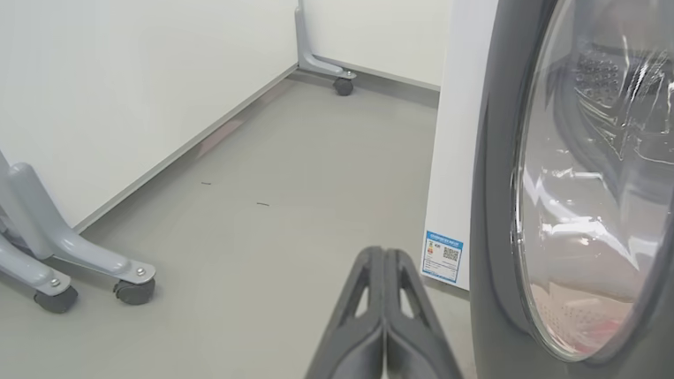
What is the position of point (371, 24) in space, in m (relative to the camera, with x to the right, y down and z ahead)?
(0.102, -0.460, 1.230)

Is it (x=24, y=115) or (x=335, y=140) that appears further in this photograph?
(x=335, y=140)

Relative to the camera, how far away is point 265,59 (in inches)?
49.79

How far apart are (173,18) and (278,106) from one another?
321mm

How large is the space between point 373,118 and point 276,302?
60.8 cm

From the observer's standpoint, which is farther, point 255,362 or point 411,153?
point 411,153

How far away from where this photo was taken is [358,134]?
1.06 m

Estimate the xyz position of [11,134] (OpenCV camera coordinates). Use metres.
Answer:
(-0.513, -0.086, 0.746)

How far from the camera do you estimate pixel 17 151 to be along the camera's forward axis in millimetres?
759

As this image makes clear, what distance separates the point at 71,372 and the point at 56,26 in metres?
0.54

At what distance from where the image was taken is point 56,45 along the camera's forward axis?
0.77 meters

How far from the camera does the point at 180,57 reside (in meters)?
1.00

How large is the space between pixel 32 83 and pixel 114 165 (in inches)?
8.37

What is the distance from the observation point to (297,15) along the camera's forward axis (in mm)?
1332

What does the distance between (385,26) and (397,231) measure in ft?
2.20

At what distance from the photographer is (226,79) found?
3.756 ft

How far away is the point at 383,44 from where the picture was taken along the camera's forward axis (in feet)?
4.09

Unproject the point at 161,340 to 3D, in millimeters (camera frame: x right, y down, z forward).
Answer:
(-239, 209, 612)

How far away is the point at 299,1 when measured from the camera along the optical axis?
1311mm

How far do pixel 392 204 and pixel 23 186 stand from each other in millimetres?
623
